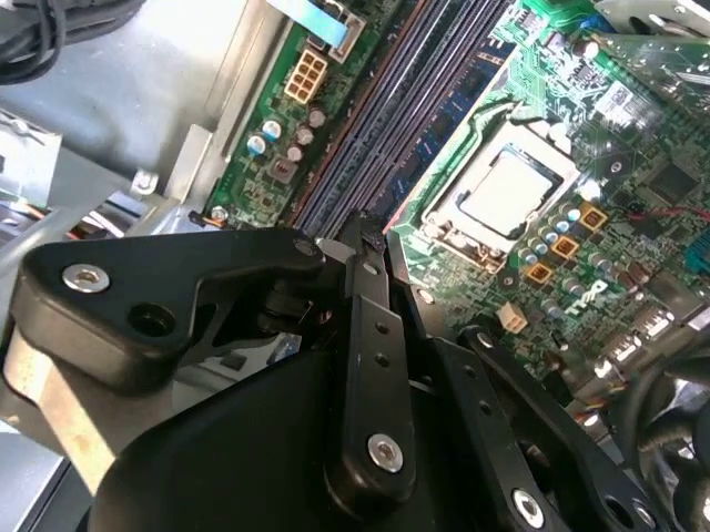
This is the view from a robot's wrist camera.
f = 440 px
### Tell me the distance from the viewpoint to pixel (462,211).
0.210 metres

### Taking depth into account, what's the distance between pixel (253,116) and pixel (128,304)?
0.141 metres

### Give the depth of pixel (389,180) relative to the camera.
0.186 metres

### Pixel (622,437) is how far from the camera?
0.203 metres

### is pixel (253,116) nearer to camera compared to pixel (128,304)
Reply YES or NO.
NO

